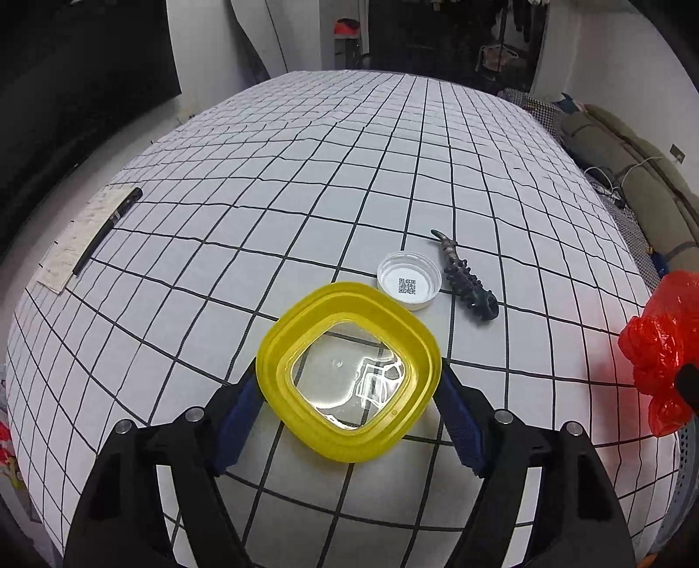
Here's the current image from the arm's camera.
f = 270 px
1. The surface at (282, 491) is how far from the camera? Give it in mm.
approximately 101 millimeters
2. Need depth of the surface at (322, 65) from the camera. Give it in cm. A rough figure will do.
approximately 157 centimeters
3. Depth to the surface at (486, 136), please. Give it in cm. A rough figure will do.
approximately 34 centimeters
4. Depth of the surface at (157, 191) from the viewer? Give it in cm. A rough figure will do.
approximately 25 centimeters
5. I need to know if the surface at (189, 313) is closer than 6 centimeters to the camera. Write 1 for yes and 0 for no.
0
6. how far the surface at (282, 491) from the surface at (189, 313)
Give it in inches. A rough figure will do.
approximately 5 inches
